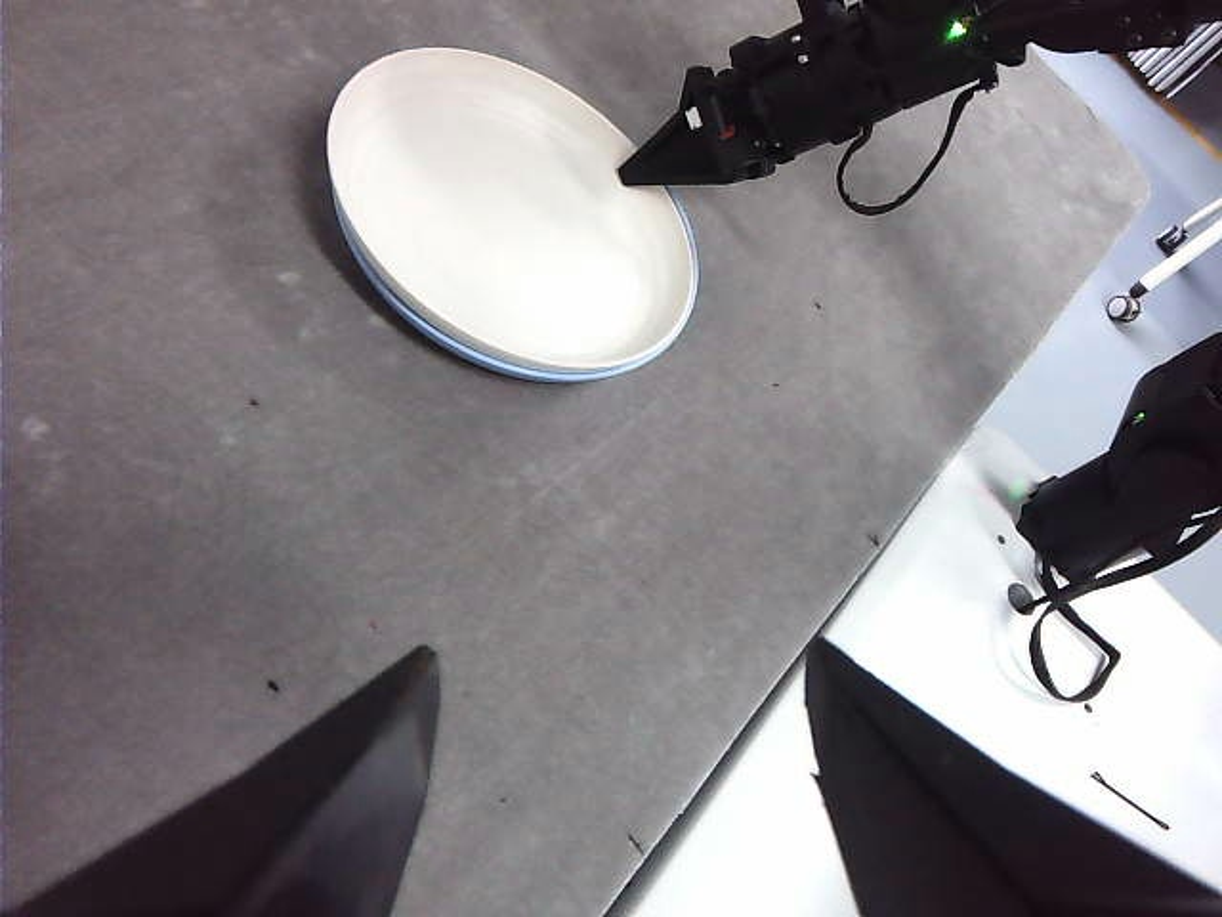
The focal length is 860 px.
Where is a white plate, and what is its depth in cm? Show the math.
Pixel: (485, 205)
Opposite edges: (343, 90), (668, 343)
Apparent span = √((668 - 343)² + (343 - 90)²) = 412 px
Real span ≈ 20.8 cm
Depth = focal length · real span / apparent span = 860 · 20.8 / 412 = 43.4 cm
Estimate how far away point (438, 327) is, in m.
0.414
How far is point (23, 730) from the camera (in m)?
0.292
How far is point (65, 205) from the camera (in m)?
0.377
